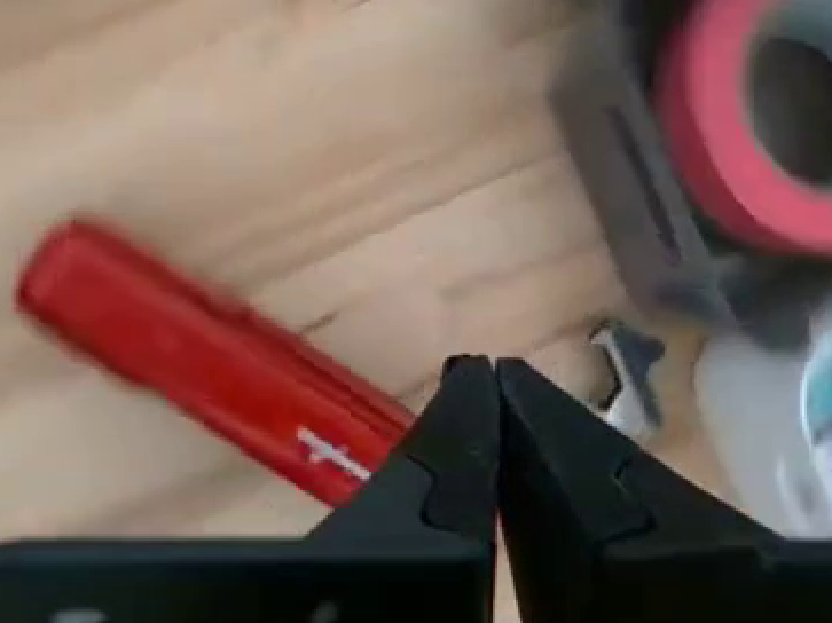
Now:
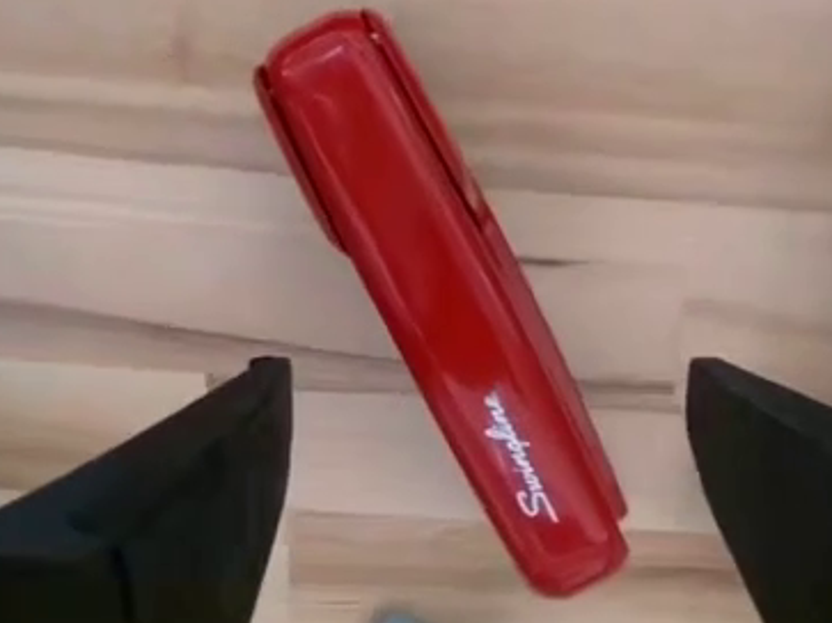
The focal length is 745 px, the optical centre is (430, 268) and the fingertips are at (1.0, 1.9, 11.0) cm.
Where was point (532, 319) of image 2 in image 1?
[324, 368]
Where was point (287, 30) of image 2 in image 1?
[23, 261]
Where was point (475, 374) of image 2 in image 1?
[286, 428]
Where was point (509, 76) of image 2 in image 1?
[223, 205]
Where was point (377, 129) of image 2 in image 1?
[121, 295]
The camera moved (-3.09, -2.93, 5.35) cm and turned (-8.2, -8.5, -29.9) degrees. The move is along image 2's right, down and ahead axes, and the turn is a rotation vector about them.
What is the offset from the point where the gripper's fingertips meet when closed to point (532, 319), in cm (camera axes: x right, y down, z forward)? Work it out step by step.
Same point in image 1: (324, 368)
Lens distortion: small
With the camera's turn undone = (324, 368) rotated by (8.2, 8.5, 29.9) degrees = (423, 228)
Shift in x = 423 - 532 = -109 px
Pixels from centre = 423 - 430 = -7 px
Depth = (focal length × move right - pixels from centre × move ahead) / shift = (745 × (-3.09) - (-7) × 5.35) / (-109) = (-2302.05 - (-37.45)) / (-109) = -2264.6 / (-109) = 20.8 cm
Right of the camera = (x - centre x) × depth / focal length = (532 - 430) × 20.8 / 745 = 2.8 cm
Down from the camera = (y - centre y) × depth / focal length = (319 - 268) × 20.8 / 745 = 1.4 cm
From the fingertips = (right, down, depth) - fingertips = (2.8, 1.4, 20.8) - (1.0, 1.9, 11.0) = (1.8, -0.5, 9.8) cm
If I closed now, would that point be between the fingertips? no
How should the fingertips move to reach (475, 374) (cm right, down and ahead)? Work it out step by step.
Same point in image 1: (286, 428)
Lens distortion: small
With the camera's turn undone = (286, 428) rotated by (8.2, 8.5, 29.9) degrees = (363, 260)
Shift in y = 260 - 374 = -114 px
Pixels from centre = 260 - 268 = -8 px
Depth = (focal length × move down - pixels from centre × move ahead) / shift = (745 × (-2.93) - (-8) × 5.35) / (-114) = (-2182.85 - (-42.8)) / (-114) = -2140.05 / (-114) = 18.8 cm
Right of the camera = (x - centre x) × depth / focal length = (475 - 430) × 18.8 / 745 = 1.1 cm
Down from the camera = (y - centre y) × depth / focal length = (374 - 268) × 18.8 / 745 = 2.7 cm
From the fingertips = (right, down, depth) - fingertips = (1.1, 2.7, 18.8) - (1.0, 1.9, 11.0) = (0.1, 0.8, 7.8) cm
If I closed now, would that point be between the fingertips? no
